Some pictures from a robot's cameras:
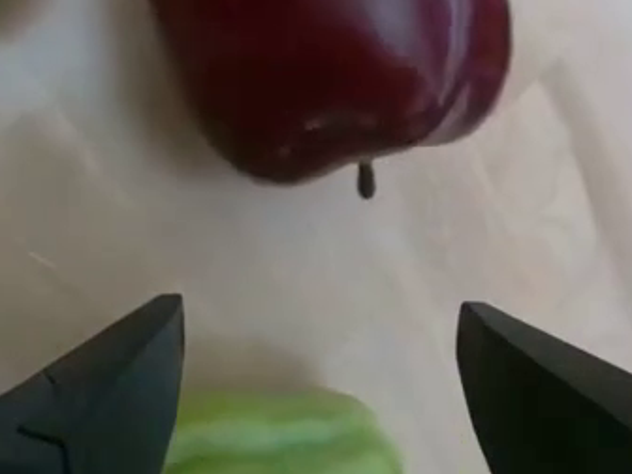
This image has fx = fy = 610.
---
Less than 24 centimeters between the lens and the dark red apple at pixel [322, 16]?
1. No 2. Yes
2
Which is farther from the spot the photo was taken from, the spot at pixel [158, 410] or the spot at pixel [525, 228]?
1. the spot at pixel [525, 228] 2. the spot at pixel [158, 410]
1
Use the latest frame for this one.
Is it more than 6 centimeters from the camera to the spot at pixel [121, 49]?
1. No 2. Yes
2
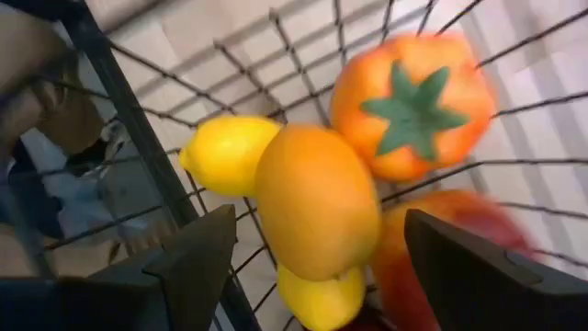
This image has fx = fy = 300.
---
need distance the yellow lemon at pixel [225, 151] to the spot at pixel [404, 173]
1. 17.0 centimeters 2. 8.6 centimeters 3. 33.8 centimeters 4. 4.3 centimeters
2
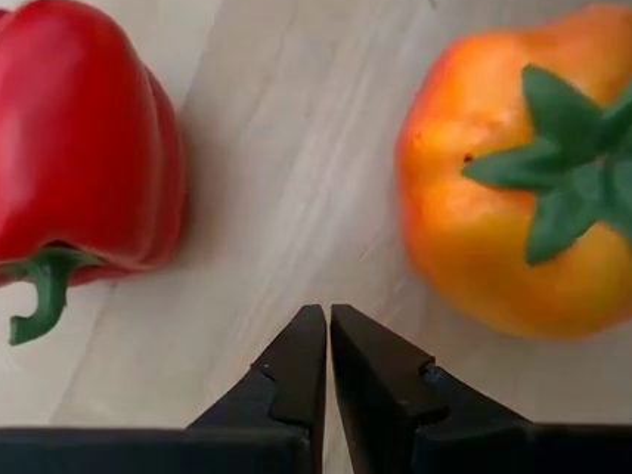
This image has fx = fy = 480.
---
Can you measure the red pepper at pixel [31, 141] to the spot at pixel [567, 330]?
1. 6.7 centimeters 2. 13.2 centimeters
2
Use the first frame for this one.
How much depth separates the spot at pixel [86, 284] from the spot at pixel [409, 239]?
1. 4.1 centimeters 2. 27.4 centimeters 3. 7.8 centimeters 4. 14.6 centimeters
1
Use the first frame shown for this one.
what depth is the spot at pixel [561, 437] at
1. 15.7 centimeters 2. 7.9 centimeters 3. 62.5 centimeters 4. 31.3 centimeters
2
